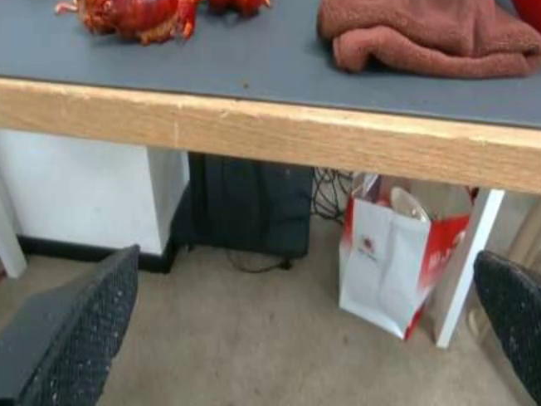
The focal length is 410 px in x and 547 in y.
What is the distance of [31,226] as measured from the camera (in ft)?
4.15

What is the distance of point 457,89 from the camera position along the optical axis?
246 mm

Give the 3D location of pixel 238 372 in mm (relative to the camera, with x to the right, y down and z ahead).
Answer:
(-85, 340, 1057)

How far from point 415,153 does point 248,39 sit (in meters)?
0.13

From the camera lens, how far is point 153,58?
26.2cm

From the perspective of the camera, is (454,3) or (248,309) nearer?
(454,3)

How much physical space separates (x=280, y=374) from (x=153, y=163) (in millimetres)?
565

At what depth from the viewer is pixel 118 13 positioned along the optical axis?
0.862 ft

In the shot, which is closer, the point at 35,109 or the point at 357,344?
the point at 35,109

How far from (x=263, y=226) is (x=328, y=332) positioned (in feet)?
1.13

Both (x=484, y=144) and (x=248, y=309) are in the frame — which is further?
(x=248, y=309)

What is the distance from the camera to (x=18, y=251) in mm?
1237

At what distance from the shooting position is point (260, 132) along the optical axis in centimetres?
22.7

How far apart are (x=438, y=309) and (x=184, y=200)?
0.84 meters

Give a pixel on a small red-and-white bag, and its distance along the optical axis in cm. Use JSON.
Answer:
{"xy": [394, 266], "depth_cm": 106.9}

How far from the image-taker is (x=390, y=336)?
3.707 ft

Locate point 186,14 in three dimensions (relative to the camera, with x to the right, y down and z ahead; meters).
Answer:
(-0.057, -0.096, 0.284)

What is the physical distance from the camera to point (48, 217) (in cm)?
124.1
